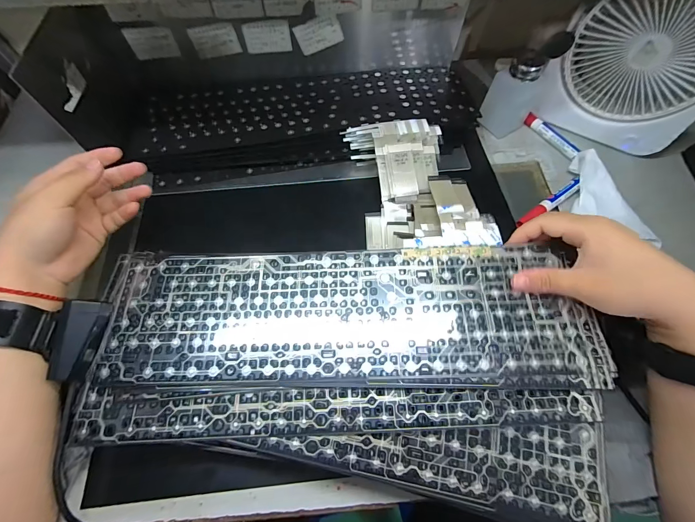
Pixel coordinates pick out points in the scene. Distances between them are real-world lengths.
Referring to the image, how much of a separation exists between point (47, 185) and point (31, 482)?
0.25m

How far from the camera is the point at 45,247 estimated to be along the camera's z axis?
0.29 m

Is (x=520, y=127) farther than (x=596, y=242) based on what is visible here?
Yes

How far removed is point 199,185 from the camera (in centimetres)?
45.9

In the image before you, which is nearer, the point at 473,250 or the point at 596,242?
the point at 596,242

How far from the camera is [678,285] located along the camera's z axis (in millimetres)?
239

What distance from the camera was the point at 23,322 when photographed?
0.27 m

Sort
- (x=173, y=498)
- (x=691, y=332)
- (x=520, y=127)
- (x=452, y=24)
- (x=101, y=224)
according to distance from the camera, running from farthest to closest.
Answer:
1. (x=520, y=127)
2. (x=452, y=24)
3. (x=101, y=224)
4. (x=173, y=498)
5. (x=691, y=332)

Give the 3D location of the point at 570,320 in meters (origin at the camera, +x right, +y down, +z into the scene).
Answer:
(0.197, 0.052, 0.286)

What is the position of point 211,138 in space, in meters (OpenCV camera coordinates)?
(-0.181, -0.163, 0.432)

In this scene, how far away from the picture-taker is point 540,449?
258 millimetres

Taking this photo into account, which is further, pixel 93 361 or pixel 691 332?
pixel 93 361

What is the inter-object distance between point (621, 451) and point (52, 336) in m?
0.52

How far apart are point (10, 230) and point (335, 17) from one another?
42.3cm

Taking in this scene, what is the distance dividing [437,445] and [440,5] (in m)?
0.51

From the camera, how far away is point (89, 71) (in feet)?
1.26

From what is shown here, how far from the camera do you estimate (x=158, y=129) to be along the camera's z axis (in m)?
0.44

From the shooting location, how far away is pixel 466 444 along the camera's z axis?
0.26m

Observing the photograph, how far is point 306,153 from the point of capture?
17.53 inches

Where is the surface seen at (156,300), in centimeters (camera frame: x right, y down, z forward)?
(-18.3, 3.8, 31.2)

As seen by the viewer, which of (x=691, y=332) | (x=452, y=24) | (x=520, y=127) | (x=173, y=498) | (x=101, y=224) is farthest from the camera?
(x=520, y=127)

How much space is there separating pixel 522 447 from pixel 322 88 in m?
0.49

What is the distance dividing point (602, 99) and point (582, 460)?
0.45 meters
